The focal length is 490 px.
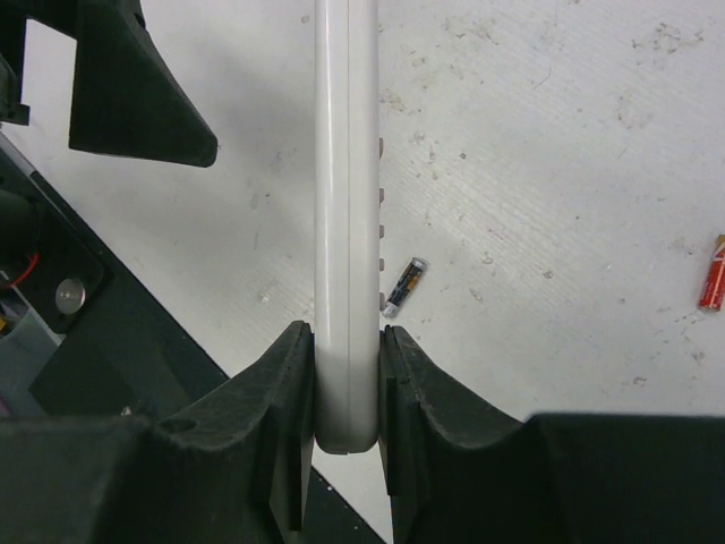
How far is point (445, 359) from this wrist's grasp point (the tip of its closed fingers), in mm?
178

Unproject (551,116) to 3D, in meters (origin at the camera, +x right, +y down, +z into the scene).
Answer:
(0.120, -0.099, 0.313)

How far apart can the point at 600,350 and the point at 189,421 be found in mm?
272

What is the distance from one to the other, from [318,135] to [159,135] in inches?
4.61

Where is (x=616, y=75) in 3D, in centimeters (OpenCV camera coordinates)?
(15.8, -12.2, 30.4)

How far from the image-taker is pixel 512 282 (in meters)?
0.307

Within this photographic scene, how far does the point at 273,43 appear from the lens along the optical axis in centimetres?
37.8

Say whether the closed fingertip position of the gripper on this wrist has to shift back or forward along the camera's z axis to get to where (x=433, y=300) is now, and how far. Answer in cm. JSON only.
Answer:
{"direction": "forward", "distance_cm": 17.1}

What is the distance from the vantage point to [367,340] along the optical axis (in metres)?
0.120

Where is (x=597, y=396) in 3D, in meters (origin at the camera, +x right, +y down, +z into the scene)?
(0.137, 0.072, 0.286)

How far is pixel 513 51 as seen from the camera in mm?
325

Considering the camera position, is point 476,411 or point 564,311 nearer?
point 476,411

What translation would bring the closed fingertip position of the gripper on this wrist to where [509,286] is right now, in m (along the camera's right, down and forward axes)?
(0.096, -0.009, 0.158)

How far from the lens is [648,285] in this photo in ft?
0.937

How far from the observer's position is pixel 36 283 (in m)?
0.408

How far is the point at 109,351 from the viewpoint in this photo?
385 mm

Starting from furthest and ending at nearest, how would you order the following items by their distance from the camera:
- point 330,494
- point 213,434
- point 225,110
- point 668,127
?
point 225,110 → point 330,494 → point 668,127 → point 213,434

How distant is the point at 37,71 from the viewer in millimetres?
451

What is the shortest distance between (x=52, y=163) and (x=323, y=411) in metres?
0.429

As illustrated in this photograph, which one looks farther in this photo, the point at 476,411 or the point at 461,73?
the point at 461,73

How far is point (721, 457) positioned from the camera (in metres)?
0.033

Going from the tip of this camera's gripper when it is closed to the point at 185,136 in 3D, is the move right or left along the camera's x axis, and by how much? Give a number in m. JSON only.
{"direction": "left", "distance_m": 0.070}

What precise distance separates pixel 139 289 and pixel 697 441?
0.405 metres

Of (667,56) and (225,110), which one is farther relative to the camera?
(225,110)

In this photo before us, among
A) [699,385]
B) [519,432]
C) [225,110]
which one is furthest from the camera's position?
[225,110]

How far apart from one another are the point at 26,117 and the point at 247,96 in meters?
0.182

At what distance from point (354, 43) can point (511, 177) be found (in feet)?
0.712
